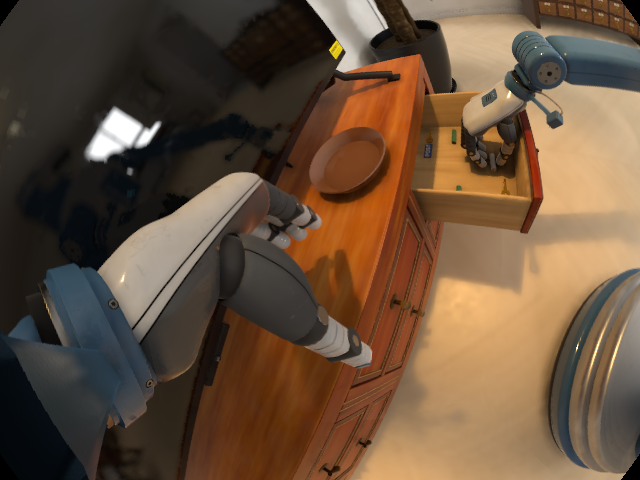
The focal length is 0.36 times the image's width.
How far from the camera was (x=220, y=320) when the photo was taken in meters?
0.315

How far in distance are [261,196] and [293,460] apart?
1.237 feet

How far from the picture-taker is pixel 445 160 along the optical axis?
514 mm

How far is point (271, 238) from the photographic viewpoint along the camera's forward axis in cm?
27.5

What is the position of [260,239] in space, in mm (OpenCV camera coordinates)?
(-29, 0, 112)

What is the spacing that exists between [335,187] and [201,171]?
22.2 centimetres

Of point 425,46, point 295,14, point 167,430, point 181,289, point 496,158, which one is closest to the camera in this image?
point 181,289

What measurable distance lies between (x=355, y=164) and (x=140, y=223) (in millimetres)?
343

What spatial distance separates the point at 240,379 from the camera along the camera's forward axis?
357 millimetres

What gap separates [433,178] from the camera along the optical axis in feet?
1.701

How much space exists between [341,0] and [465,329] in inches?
62.54

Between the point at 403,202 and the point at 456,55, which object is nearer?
the point at 403,202

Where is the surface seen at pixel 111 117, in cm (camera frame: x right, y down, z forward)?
(-23.6, -13.8, 16.0)

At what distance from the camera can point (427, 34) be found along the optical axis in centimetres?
75.3

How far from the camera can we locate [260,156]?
0.336 meters

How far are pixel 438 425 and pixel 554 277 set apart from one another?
2.048ft

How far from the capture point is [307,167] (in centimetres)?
47.2

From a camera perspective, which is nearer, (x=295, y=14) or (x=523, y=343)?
(x=295, y=14)

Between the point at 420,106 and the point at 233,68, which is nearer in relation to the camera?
the point at 233,68

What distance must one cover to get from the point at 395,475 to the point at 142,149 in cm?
110.9

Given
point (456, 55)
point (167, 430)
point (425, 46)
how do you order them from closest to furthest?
point (167, 430)
point (425, 46)
point (456, 55)

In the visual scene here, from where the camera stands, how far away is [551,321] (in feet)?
1.446

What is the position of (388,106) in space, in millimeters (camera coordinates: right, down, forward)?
(141, -274, 408)
